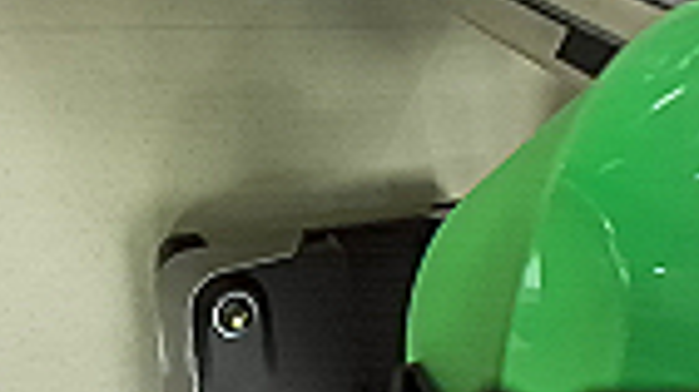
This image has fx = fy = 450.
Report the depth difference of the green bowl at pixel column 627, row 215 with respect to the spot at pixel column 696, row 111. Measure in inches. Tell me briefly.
Around 1.0 inches deeper.
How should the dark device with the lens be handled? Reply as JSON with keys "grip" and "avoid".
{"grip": "gently by its edges", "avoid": "pressing on or scratching the lens"}
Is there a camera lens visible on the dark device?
Yes, near its corner.
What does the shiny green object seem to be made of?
It seems to be made of smooth, glossy plastic.
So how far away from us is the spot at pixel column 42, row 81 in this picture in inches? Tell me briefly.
Roughly 28.7 inches from the viewpoint.
